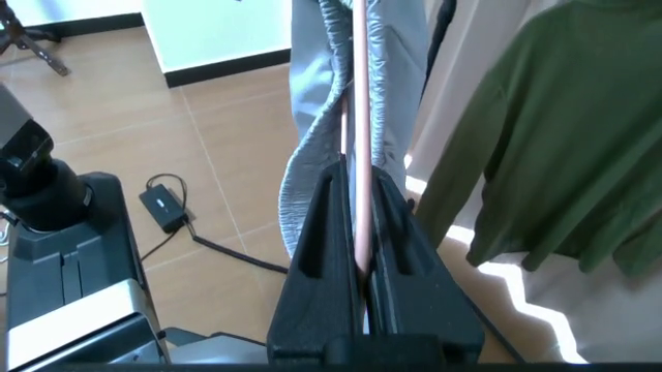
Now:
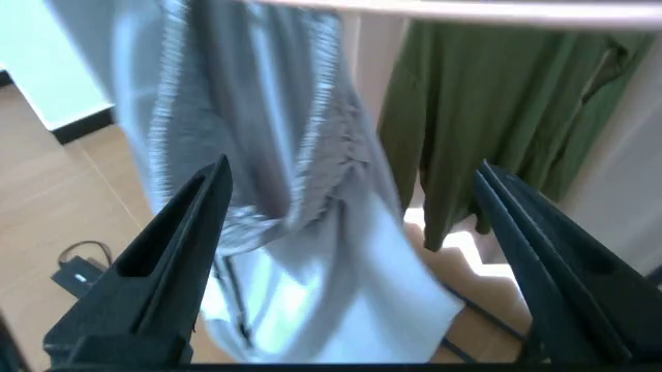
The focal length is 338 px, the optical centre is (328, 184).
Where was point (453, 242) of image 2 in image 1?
[500, 272]
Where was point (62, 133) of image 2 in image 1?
[172, 77]
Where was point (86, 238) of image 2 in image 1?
[170, 171]
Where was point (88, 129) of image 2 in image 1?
[192, 79]
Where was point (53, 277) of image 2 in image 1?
[140, 196]
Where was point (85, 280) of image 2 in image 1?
[163, 206]
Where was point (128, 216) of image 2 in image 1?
[208, 163]
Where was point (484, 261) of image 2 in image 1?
[528, 300]
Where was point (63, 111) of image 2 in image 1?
[180, 57]
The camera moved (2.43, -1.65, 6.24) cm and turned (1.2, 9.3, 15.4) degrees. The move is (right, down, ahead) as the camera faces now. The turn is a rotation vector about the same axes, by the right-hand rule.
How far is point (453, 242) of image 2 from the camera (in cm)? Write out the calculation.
In image 1: (500, 272)
Lens distortion: small
Without the rotation = (500, 272) rotated by (-1.2, -9.3, -15.4) degrees = (453, 234)
Shift in y = 234 - 242 = -8 px, too small to triangulate
Depth ≈ 111.0 cm
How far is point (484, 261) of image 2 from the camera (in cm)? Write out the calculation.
In image 1: (528, 300)
Lens distortion: small
Without the rotation = (528, 300) rotated by (-1.2, -9.3, -15.4) degrees = (483, 252)
Shift in y = 252 - 261 = -9 px, too small to triangulate
Depth ≈ 105.7 cm
